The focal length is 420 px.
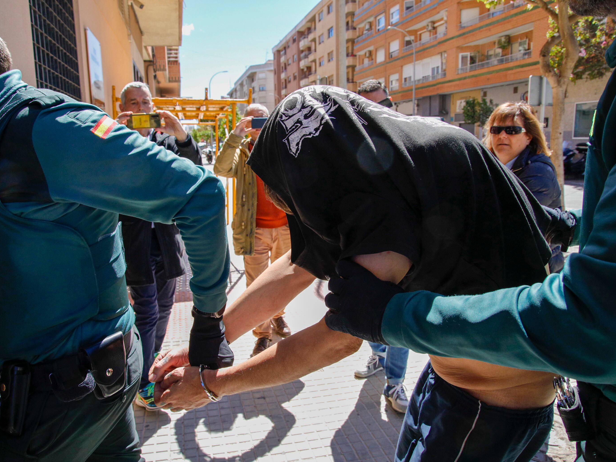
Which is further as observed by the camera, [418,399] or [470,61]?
[470,61]

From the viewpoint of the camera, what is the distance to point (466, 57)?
32214 millimetres

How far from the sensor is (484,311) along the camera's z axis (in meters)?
0.86

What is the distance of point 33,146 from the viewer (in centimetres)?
119

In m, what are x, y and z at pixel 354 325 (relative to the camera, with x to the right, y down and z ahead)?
(0.11, 0.23, 1.02)

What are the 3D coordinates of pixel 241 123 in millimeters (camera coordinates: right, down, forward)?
(-669, -1069, 4188)

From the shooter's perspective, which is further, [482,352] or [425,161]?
[425,161]

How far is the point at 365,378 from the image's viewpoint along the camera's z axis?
11.1 ft

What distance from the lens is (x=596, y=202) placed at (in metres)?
1.16

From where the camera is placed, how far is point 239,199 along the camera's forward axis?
4215 millimetres

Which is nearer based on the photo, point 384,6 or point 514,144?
point 514,144

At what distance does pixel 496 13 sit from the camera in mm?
28798

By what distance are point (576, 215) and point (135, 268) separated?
8.76ft

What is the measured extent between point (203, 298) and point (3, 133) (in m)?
0.82

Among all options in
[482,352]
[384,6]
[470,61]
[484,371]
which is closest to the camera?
[482,352]

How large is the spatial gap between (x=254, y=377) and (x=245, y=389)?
0.06m

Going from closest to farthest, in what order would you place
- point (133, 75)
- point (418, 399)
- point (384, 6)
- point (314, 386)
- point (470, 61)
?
point (418, 399), point (314, 386), point (133, 75), point (470, 61), point (384, 6)

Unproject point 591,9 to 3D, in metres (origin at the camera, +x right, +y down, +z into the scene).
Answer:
(0.73, -0.57, 1.11)

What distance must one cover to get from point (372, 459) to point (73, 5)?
250 inches

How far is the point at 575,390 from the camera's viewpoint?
1444 mm

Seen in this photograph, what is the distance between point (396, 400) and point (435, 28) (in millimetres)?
37437

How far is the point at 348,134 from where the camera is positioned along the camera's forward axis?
43.5 inches

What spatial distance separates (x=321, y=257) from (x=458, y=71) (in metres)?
34.9
